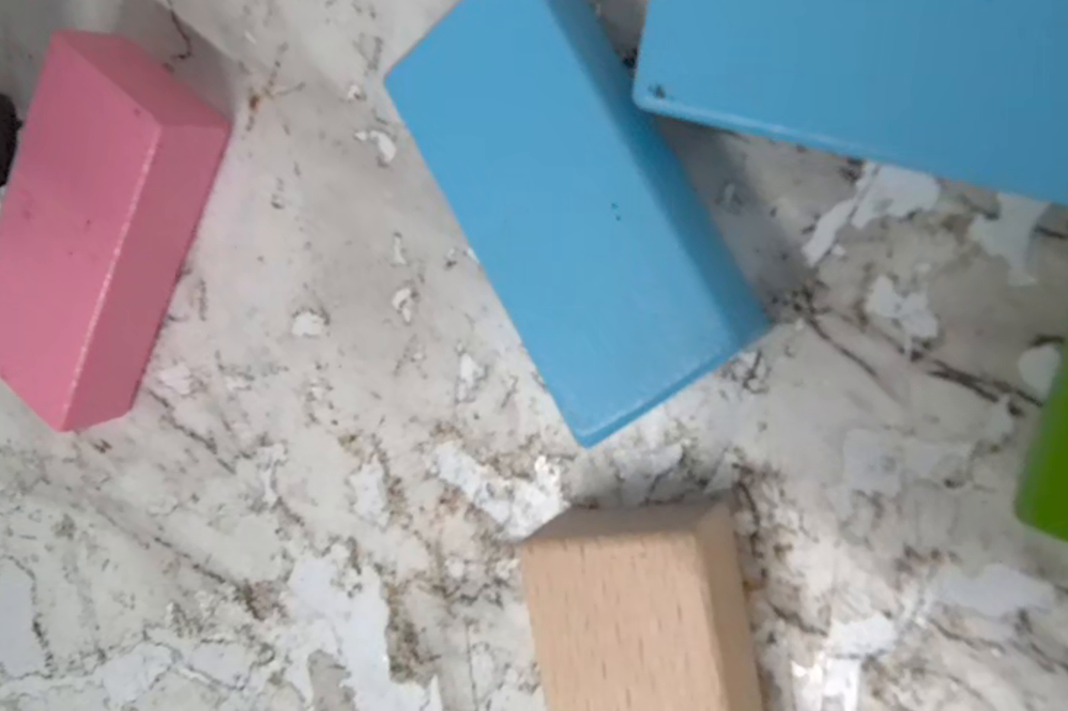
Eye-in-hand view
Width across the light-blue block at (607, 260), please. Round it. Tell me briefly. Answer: Probably around 3 centimetres.
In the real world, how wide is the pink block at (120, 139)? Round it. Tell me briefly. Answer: Approximately 3 centimetres.
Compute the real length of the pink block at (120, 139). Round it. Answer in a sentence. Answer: I'd guess 6 centimetres.
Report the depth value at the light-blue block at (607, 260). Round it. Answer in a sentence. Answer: It's roughly 13 centimetres from the lens.
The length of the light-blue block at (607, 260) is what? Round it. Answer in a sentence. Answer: It's about 6 centimetres long.
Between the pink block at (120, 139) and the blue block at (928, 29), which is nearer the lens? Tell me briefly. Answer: Should be the blue block.
